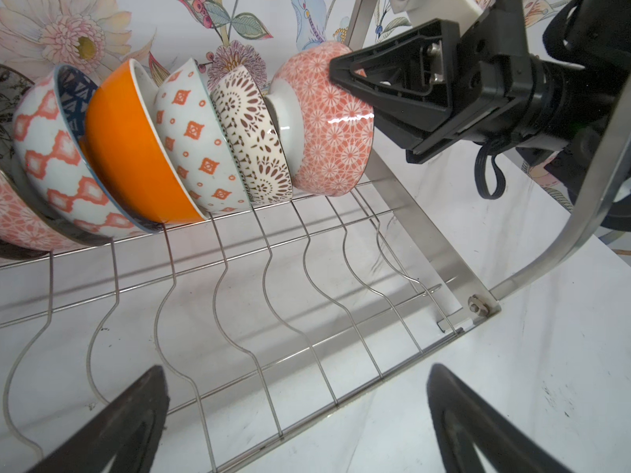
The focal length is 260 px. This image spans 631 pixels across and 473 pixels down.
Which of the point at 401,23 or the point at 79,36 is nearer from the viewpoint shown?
the point at 79,36

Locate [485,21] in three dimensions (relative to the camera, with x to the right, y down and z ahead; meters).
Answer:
(0.094, -0.112, 0.151)

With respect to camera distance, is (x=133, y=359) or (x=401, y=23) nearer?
(x=133, y=359)

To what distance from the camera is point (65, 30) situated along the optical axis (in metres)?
0.262

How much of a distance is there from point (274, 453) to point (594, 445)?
270 mm

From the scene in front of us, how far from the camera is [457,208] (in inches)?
14.47

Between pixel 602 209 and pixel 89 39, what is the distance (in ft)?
1.523

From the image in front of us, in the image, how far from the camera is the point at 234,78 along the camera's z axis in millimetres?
187

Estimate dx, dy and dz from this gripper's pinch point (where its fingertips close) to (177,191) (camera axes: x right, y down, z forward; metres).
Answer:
(-0.083, -0.076, 0.069)

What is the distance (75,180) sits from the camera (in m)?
0.137

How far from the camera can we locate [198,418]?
18.3 centimetres

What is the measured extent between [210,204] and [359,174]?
0.113 m

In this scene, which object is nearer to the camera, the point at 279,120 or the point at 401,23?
the point at 279,120

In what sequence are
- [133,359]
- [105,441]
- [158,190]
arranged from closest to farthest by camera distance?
[105,441], [158,190], [133,359]

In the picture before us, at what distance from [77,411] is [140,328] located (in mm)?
57

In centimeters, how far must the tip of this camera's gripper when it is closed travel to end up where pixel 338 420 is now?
13.7

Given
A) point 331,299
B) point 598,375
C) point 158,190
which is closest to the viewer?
point 158,190

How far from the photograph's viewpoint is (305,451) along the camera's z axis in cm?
18.9

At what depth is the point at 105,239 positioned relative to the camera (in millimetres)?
180

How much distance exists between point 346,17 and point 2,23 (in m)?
0.410

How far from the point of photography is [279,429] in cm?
19.0

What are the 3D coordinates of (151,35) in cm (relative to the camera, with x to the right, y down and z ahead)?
(-19.7, -22.6, 30.1)

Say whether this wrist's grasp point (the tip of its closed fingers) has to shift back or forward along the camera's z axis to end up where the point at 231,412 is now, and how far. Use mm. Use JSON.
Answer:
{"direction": "forward", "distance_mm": 94}

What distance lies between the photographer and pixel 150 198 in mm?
165

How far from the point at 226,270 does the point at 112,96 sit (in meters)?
0.147

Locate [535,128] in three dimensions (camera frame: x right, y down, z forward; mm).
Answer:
(146, -68, 186)

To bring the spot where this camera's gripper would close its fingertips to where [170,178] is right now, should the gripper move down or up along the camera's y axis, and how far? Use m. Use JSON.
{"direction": "up", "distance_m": 0.082}
